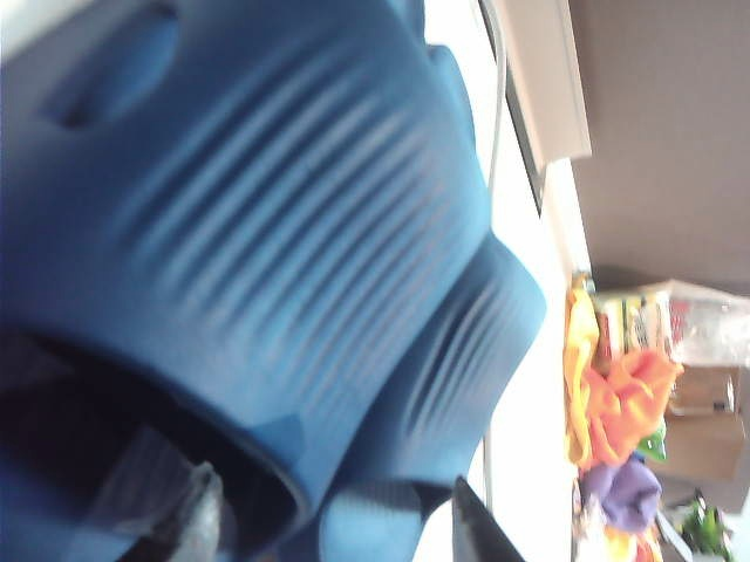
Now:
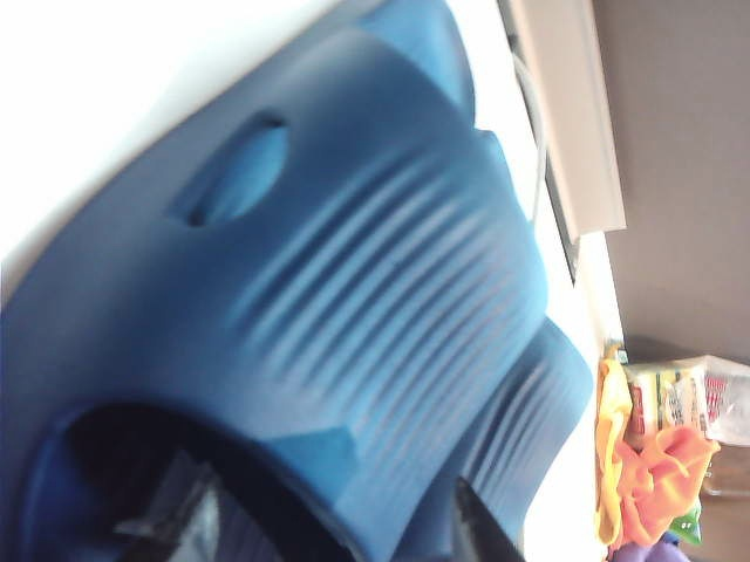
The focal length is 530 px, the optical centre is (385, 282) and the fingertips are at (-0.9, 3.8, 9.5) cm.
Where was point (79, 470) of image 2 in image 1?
out of view
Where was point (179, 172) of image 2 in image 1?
[56, 69]
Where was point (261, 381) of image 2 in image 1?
[156, 303]
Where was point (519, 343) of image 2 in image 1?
[460, 258]
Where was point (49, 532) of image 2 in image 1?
out of view
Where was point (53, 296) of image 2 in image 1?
out of view
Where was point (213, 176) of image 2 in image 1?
[94, 71]
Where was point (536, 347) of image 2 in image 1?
[484, 265]
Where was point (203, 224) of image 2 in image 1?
[81, 125]
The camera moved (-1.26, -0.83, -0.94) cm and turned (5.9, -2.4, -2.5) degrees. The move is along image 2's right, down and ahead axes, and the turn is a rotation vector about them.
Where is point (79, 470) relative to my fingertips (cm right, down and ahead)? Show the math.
In image 1: out of view, so can't triangulate
Depth by eye ≈ 9.6 cm
Right of the camera = (x − centre x) × depth ÷ focal length = (79 − 385) × 9.6 ÷ 530 = -5.5 cm
Down from the camera = (y − centre y) × depth ÷ focal length = (470 − 282) × 9.6 ÷ 530 = 3.4 cm
From the fingertips = (right, down, depth) − fingertips = (-5.5, 3.4, 9.6) − (-0.9, 3.8, 9.5) = (-4.6, -0.4, 0.1) cm
Between the fingers? maybe
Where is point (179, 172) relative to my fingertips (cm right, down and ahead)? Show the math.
In image 1: (56, 69)
Lens distortion: small
With the camera's turn undone = (56, 69) rotated by (-5.9, 2.4, 2.5) degrees = (105, 122)
Parallax in x = 105 − 179 = -74 px
Pixels from centre = 105 − 385 = -280 px
Depth = (focal length × move right − pixels from centre × move ahead) ÷ parallax = (530 × (-1.26) − (-280) × (-0.94)) ÷ (-74) = (-667.8 − 263.2) ÷ (-74) = -931 ÷ (-74) = 12.6 cm
Right of the camera = (x − centre x) × depth ÷ focal length = (179 − 385) × 12.6 ÷ 530 = -4.9 cm
Down from the camera = (y − centre y) × depth ÷ focal length = (172 − 282) × 12.6 ÷ 530 = -2.6 cm
From the fingertips = (right, down, depth) − fingertips = (-4.9, -2.6, 12.6) − (-0.9, 3.8, 9.5) = (-4.0, -6.4, 3.1) cm
Between the fingers? no
